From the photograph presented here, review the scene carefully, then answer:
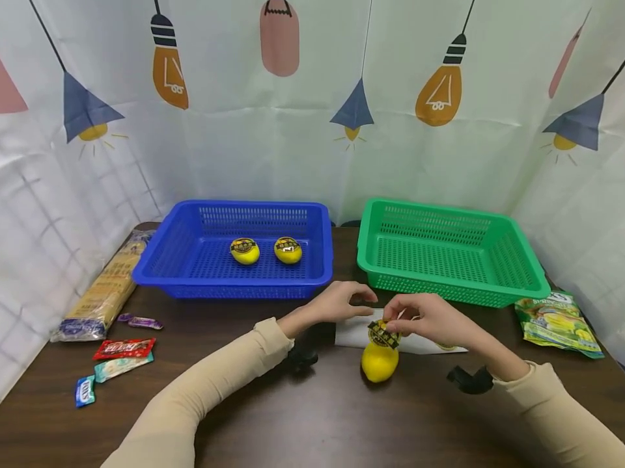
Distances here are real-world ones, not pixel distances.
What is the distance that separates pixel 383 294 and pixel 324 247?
0.17m

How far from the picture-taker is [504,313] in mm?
625

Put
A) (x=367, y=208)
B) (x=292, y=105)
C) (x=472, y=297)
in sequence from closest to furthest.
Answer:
(x=472, y=297)
(x=292, y=105)
(x=367, y=208)

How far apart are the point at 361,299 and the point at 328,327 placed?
0.09 metres

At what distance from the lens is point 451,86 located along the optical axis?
58.3 cm

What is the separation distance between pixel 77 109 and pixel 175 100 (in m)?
0.17

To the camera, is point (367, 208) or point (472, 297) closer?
point (472, 297)

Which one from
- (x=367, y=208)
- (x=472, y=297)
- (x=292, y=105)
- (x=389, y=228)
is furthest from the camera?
(x=389, y=228)

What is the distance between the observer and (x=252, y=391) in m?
0.50

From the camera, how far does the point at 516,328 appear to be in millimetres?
598

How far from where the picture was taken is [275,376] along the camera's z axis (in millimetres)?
504

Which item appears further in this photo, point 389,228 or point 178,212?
point 389,228

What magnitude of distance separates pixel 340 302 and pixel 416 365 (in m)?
0.18

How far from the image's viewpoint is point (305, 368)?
0.51m

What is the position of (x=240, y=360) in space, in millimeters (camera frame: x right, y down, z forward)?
(-97, 189, 410)

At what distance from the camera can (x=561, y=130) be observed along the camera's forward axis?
0.67m

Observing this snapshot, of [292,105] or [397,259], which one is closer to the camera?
[292,105]

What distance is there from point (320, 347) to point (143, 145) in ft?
2.02

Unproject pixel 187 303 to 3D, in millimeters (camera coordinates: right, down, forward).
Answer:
(-257, 161, 633)

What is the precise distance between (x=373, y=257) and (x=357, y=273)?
0.06 meters

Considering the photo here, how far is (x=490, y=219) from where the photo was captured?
69.0 centimetres

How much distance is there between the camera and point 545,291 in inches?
20.64

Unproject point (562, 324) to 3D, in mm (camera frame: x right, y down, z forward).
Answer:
(467, 188, 546)
